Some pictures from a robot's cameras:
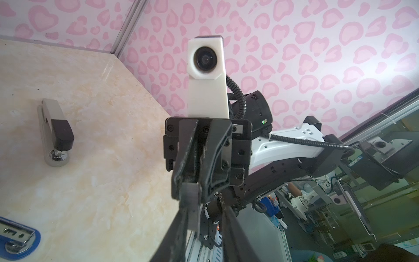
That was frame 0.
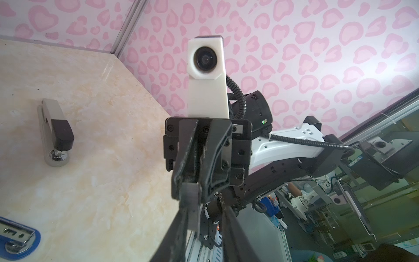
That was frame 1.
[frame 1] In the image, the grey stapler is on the left.
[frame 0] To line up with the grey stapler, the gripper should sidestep left.
